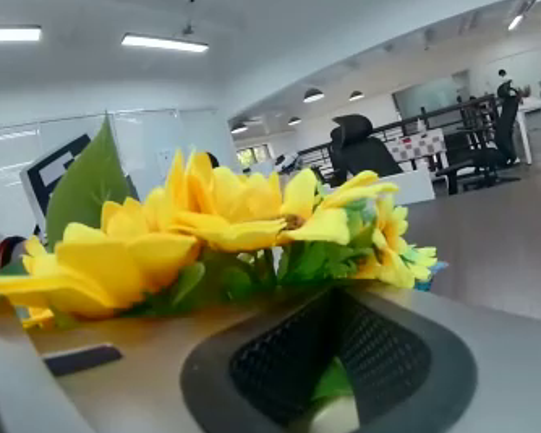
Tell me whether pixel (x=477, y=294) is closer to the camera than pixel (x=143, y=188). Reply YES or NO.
YES

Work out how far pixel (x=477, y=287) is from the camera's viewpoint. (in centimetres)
25

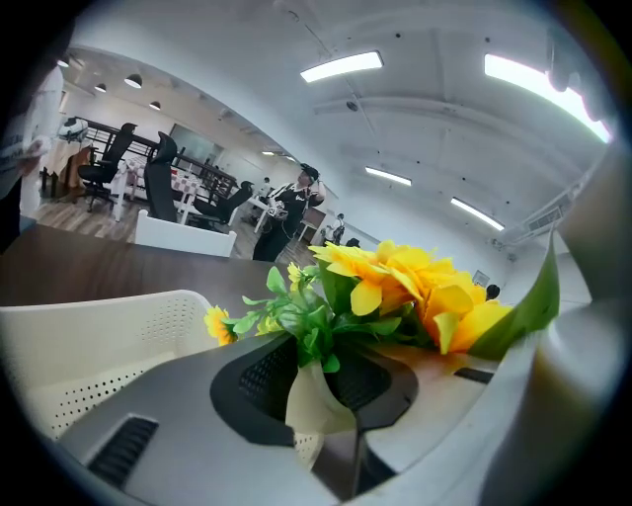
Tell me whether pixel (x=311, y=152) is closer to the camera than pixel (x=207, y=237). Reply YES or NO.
NO

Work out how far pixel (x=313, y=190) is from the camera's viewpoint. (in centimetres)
156

